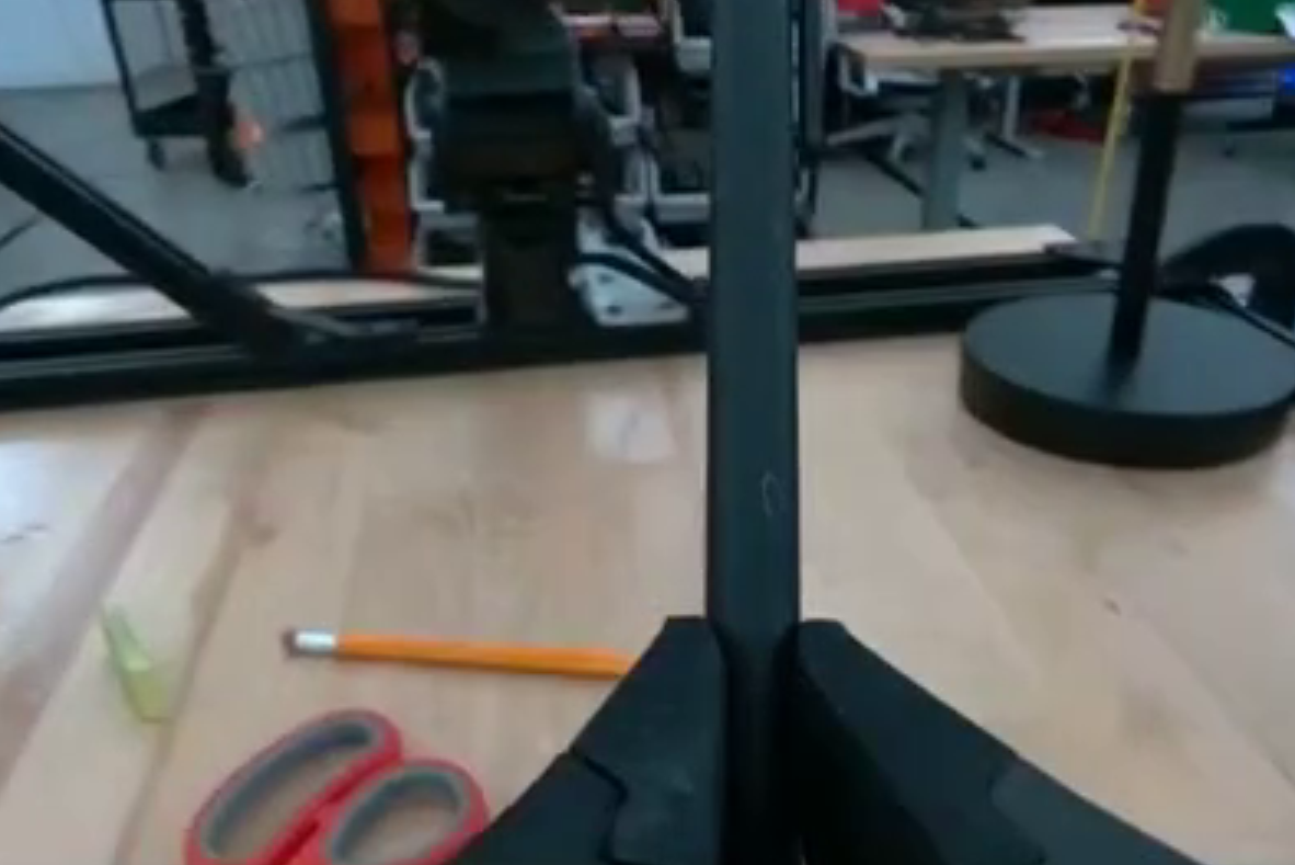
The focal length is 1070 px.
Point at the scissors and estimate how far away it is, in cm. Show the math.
Location: (287, 823)
Edges: (211, 795), (481, 795)
Size in pixels = 481 - 211 = 270 px
Actual size: about 7.6 cm
Depth = focal length * actual size / size in pixels = 1070 * 7.6 / 270 = 30.1 cm
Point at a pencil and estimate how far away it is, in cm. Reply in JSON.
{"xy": [432, 652], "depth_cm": 36.1}
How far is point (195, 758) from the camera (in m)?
0.33
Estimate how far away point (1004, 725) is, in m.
0.33
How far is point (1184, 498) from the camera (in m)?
0.44
